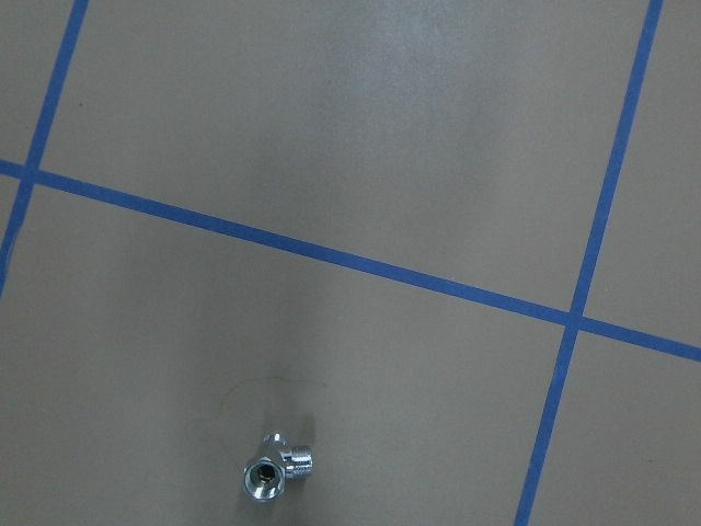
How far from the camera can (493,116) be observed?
0.373 m

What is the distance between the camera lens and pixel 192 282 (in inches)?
14.23

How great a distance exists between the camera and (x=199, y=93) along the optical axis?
0.365 metres

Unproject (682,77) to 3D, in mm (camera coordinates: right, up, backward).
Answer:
(251, 140, -380)

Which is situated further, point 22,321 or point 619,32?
point 619,32

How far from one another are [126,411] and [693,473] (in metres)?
0.414

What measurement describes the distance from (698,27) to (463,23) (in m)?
0.180

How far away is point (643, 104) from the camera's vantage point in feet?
1.242

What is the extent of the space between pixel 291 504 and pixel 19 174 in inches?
11.94

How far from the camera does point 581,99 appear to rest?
0.377 m

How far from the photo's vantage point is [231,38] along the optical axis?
36.7 cm

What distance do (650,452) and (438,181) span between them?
252 mm

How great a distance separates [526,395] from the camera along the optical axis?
1.209 feet

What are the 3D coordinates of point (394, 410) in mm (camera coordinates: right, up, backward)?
(33, -106, -365)

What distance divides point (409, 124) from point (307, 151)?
0.077 meters

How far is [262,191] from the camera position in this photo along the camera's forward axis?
36.5 cm

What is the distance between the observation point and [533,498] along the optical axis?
14.43 inches

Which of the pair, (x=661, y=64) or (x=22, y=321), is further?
(x=661, y=64)

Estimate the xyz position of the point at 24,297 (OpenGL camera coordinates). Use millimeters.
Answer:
(-228, -25, -356)

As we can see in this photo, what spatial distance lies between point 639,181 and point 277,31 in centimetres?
28.8
